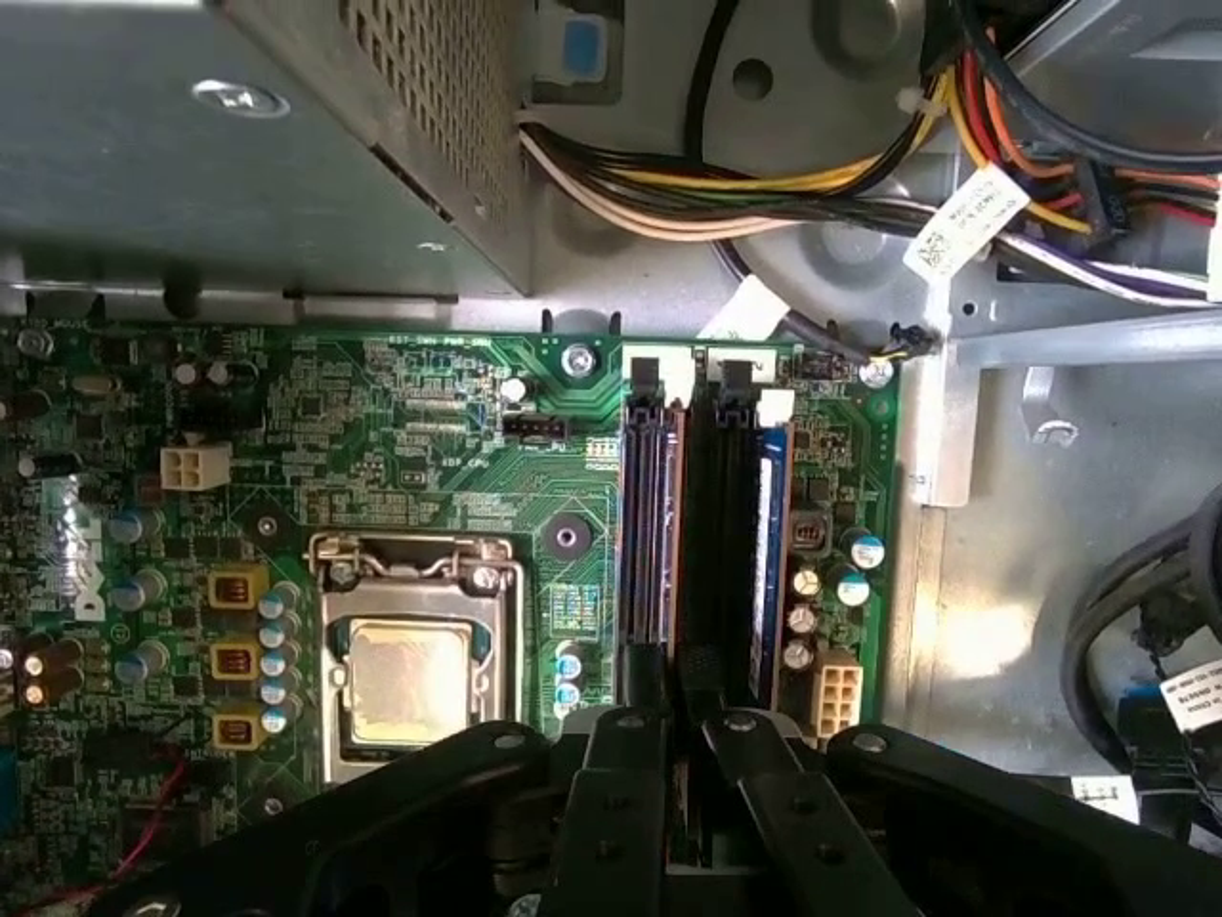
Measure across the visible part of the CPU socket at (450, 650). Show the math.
True size ≈ 5.0 cm
Edges: (319, 658), (521, 646)
Apparent size = √((521 − 319)² + (658 − 646)²) = 202 px
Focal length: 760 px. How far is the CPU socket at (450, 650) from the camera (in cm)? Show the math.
Distance = focal length × true size ÷ apparent size = 760 × 5.0 ÷ 202 = 18.8 cm
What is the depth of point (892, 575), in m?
0.20
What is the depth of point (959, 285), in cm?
18.5
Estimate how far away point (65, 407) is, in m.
0.18
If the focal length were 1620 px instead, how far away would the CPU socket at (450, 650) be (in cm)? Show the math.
Distance = focal length × true size ÷ apparent size = 1620 × 5.0 ÷ 202 = 40.1 cm
